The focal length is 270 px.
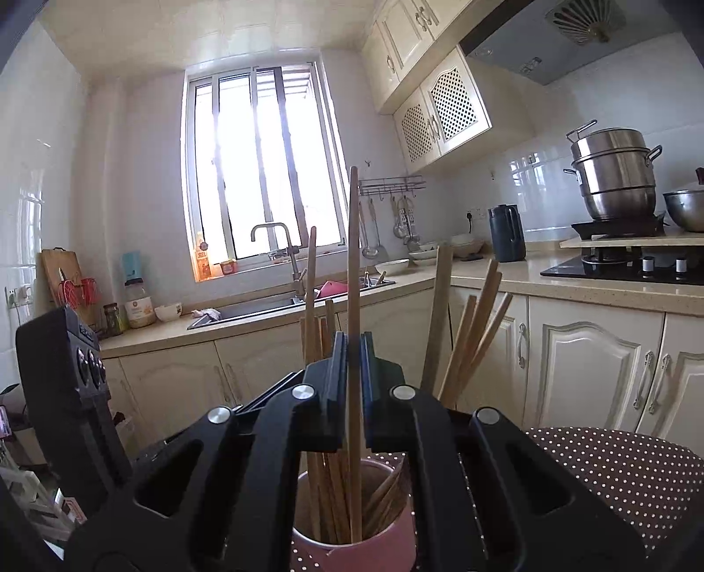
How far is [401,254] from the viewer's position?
1.569 m

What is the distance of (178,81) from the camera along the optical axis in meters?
1.148

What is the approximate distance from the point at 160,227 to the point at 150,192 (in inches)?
8.63

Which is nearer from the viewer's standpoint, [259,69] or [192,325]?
[192,325]

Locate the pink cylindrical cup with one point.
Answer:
(352, 549)

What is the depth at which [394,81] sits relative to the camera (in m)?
1.207

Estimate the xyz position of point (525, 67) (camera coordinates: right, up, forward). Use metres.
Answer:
(0.663, 0.788, 0.662)

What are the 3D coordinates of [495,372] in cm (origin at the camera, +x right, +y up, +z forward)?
(48.5, -34.4, 79.9)

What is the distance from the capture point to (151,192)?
115.3 centimetres

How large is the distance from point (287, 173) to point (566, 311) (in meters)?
1.497

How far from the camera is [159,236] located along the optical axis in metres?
1.180

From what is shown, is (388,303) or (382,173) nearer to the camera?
(388,303)

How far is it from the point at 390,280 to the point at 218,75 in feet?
5.734

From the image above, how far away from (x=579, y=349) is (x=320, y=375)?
68.3cm

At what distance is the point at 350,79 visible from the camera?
4.822ft

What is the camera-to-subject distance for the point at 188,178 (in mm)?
1288

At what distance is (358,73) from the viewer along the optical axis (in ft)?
4.850

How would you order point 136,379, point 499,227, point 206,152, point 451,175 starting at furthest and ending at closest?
point 451,175 > point 206,152 > point 499,227 > point 136,379
